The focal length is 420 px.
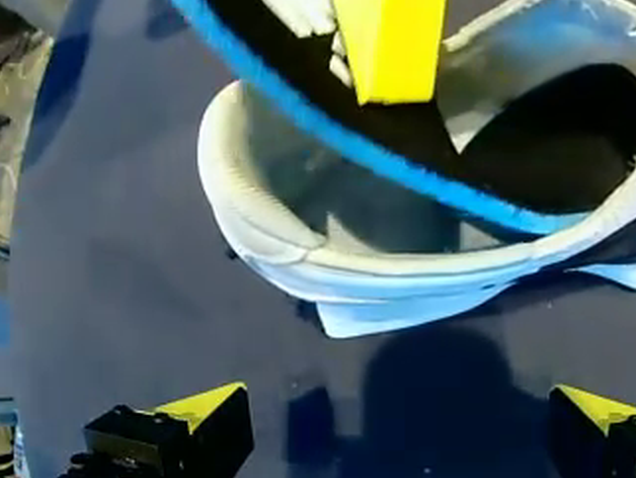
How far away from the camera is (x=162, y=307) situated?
0.745 feet

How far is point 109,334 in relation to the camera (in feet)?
0.770

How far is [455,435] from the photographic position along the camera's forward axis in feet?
0.557

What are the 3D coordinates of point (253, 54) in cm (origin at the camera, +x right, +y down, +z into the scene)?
(-1.2, -3.2, 6.7)

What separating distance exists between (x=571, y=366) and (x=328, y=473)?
0.423ft

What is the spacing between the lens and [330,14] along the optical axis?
0.255ft

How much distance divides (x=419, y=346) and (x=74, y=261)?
0.768 ft

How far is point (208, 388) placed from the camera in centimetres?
20.8

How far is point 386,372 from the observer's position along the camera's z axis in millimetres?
186

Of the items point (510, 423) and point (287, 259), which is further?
point (510, 423)

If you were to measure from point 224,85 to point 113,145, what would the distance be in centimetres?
9.4

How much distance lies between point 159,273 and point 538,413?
0.709ft

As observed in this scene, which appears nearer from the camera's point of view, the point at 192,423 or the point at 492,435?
the point at 192,423

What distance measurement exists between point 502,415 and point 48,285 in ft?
1.001

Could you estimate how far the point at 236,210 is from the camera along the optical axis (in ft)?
0.313

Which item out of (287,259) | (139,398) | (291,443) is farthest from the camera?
(139,398)

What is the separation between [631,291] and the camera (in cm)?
16.0

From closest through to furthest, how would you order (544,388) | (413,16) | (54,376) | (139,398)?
(413,16) < (544,388) < (139,398) < (54,376)

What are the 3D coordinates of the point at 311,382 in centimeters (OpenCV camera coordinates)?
(-0.5, 6.9, 19.4)

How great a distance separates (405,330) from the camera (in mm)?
188

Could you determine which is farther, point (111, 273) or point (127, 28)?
point (127, 28)

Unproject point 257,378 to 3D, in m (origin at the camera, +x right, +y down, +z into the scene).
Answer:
(-0.032, 0.070, 0.202)

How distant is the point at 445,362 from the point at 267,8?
16.4cm
